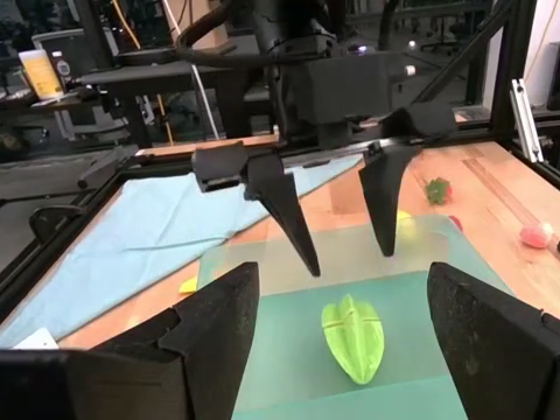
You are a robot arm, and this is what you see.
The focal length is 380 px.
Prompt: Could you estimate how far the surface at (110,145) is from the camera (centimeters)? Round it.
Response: Looks like 319 cm.

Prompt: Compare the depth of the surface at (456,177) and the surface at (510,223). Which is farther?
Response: the surface at (456,177)

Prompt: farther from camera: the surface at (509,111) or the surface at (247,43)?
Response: The surface at (247,43) is farther.

